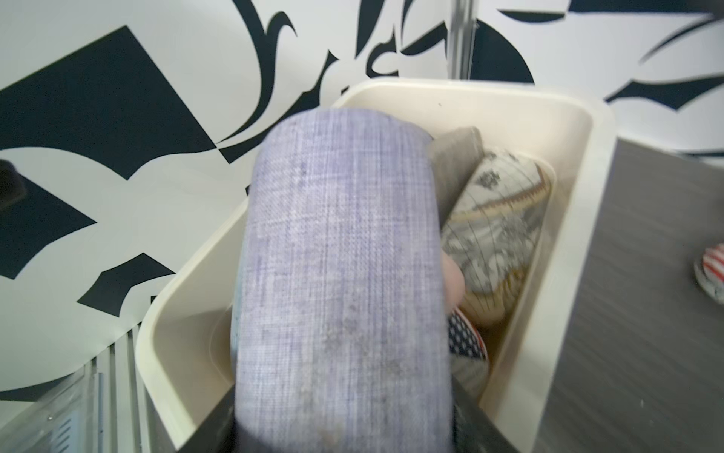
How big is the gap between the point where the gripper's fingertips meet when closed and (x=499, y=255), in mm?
127

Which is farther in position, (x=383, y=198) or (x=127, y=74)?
(x=127, y=74)

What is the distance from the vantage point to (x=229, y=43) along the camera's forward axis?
28.6 cm

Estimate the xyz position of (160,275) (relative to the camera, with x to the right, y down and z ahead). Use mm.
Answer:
(-286, 67, 386)

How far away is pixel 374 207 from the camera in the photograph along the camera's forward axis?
70 millimetres

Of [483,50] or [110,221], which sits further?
[483,50]

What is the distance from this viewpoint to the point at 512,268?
6.49 inches

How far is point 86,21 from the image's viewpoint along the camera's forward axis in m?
0.22

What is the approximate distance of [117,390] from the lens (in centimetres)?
35.1

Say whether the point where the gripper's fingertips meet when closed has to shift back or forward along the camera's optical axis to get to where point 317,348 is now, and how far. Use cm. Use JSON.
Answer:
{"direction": "back", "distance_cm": 3.5}

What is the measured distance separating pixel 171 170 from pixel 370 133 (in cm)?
33.6

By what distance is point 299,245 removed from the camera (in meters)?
0.07

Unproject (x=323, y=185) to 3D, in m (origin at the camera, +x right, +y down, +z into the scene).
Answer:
(-0.007, -0.012, 0.072)

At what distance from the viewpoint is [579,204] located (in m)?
0.15

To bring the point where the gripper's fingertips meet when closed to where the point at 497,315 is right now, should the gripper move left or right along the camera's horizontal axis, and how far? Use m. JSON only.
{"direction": "right", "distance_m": 0.092}

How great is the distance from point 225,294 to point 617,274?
15.61 inches

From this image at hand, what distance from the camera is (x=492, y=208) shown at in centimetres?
18.3

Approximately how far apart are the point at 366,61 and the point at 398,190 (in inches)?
15.66

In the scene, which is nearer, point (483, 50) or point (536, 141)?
point (536, 141)

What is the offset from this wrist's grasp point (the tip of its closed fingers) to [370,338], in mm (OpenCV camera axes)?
(5, -26, -35)

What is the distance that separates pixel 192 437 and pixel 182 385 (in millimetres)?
122

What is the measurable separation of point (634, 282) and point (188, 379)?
0.41 m

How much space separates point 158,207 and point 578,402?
1.631 feet

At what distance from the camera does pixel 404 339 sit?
6.1 centimetres

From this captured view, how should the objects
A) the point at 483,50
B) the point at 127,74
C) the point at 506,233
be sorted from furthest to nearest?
1. the point at 483,50
2. the point at 127,74
3. the point at 506,233

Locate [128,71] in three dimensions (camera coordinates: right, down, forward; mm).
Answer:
(-218, -145, 250)

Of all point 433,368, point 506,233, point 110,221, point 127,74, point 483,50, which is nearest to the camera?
point 433,368
